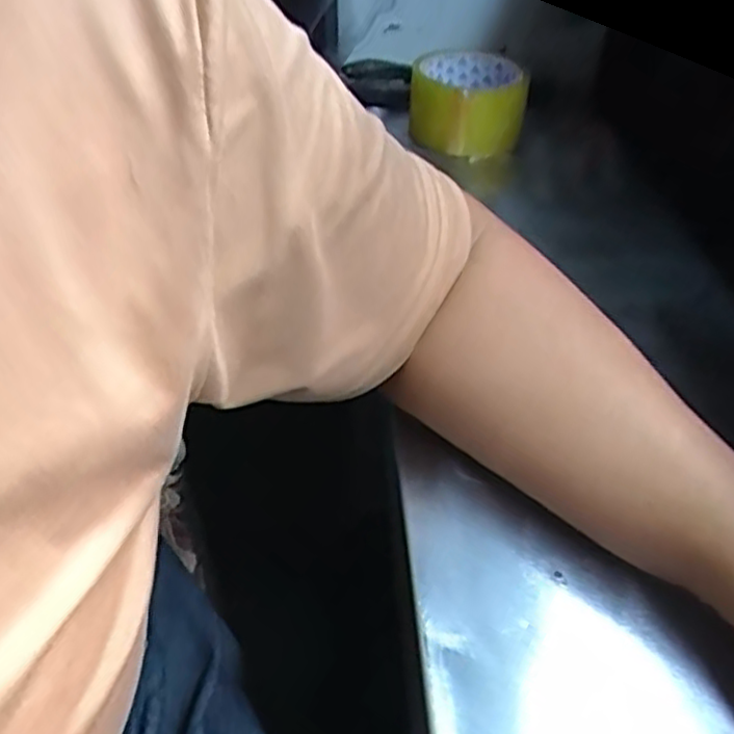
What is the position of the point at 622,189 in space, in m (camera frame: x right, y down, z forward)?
(0.205, -0.142, 0.590)

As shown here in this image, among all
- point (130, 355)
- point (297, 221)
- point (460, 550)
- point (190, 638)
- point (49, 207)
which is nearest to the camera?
point (49, 207)

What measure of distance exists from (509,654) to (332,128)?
8.18 inches

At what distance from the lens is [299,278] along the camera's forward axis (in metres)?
0.262

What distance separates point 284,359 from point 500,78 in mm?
425

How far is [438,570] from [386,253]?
0.135m

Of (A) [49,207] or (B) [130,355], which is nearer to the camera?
(A) [49,207]

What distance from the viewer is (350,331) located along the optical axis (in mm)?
297

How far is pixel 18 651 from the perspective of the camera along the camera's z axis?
0.606 ft

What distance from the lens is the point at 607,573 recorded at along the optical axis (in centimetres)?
30.8

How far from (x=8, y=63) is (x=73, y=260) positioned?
4.5 cm

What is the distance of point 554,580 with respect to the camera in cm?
30.9

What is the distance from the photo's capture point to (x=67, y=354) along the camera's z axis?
0.185 meters

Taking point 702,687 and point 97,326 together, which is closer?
point 97,326

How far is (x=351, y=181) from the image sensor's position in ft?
0.891

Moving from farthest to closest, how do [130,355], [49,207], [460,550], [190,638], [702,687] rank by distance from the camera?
[190,638], [460,550], [702,687], [130,355], [49,207]

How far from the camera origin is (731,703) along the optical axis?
269mm

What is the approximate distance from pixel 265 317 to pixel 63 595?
0.113m

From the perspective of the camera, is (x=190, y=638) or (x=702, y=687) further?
(x=190, y=638)

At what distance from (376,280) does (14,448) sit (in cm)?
15.8

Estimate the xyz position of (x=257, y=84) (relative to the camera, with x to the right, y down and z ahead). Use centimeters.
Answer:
(-3.2, -8.3, 21.7)

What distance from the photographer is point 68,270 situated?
0.595ft

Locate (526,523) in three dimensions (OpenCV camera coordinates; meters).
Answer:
(0.072, 0.070, 0.329)
